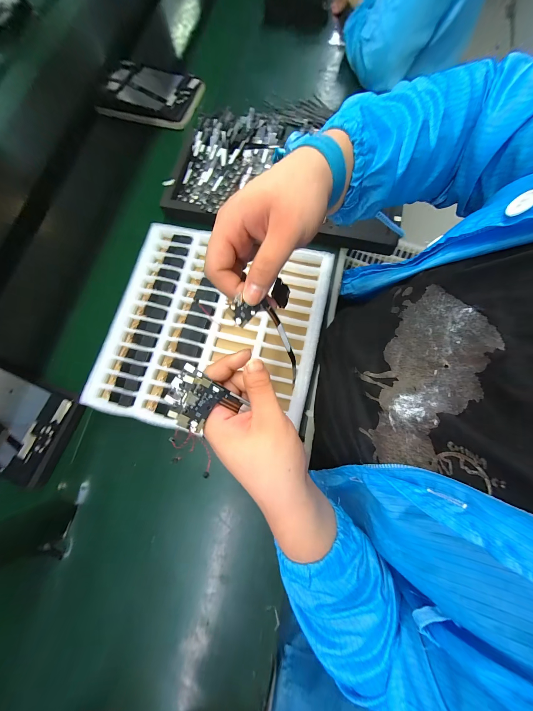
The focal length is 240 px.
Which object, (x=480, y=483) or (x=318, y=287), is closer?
(x=480, y=483)

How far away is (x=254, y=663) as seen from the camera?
347mm

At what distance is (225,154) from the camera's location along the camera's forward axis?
0.522m

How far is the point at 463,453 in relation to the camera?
173 millimetres

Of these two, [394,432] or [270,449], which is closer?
[270,449]

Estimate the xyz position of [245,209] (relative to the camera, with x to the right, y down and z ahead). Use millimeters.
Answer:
(-16, -107, 176)

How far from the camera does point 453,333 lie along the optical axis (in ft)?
0.685

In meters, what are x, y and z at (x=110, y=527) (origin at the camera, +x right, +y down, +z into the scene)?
(-0.248, 0.274, 0.384)

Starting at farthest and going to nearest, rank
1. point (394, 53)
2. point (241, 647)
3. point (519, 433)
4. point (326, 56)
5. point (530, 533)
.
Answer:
point (326, 56)
point (394, 53)
point (241, 647)
point (519, 433)
point (530, 533)

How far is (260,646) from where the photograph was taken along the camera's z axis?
350 millimetres

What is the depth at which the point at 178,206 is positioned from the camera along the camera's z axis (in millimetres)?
497

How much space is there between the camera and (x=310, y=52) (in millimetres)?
682

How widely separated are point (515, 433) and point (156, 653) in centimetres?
51.9

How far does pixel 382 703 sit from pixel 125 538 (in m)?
0.363

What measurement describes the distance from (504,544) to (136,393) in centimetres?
42.1

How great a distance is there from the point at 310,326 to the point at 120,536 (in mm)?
448

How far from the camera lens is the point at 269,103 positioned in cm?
58.8

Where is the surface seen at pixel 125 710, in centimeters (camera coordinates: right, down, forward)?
(-19.3, 48.6, 33.1)

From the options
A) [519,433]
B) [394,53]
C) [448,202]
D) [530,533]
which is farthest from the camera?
[394,53]

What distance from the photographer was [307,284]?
0.423m

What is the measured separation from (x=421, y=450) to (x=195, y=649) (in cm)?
43.5

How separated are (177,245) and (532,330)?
1.562 feet
